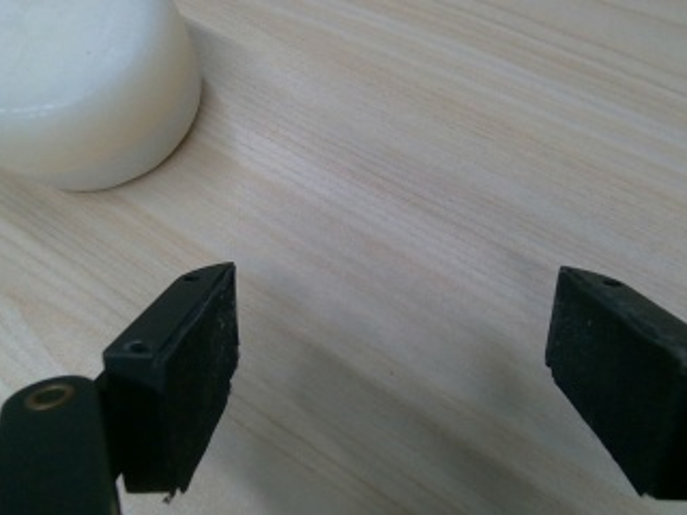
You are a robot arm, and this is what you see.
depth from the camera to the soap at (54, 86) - 110 mm.
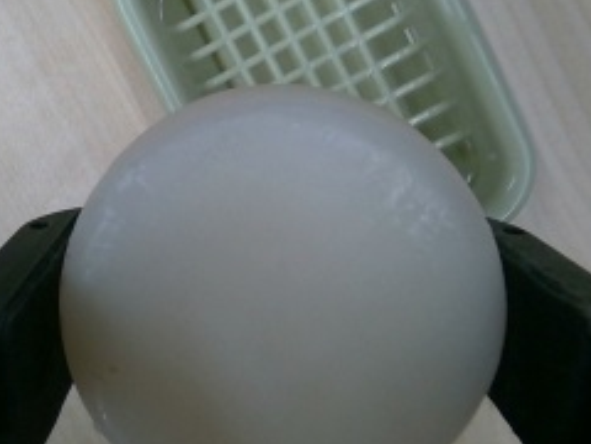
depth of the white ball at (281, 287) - 73 mm.
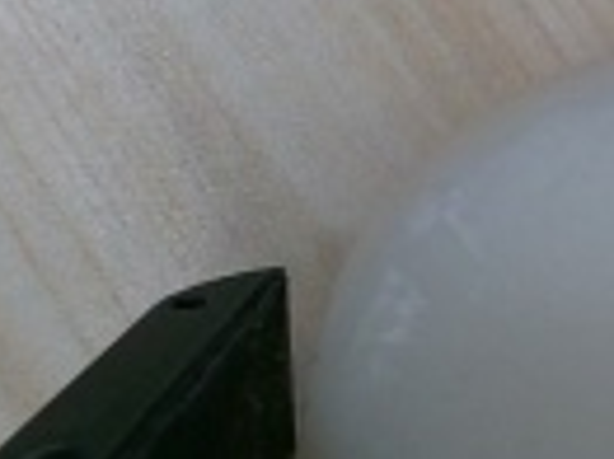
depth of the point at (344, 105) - 110 mm.
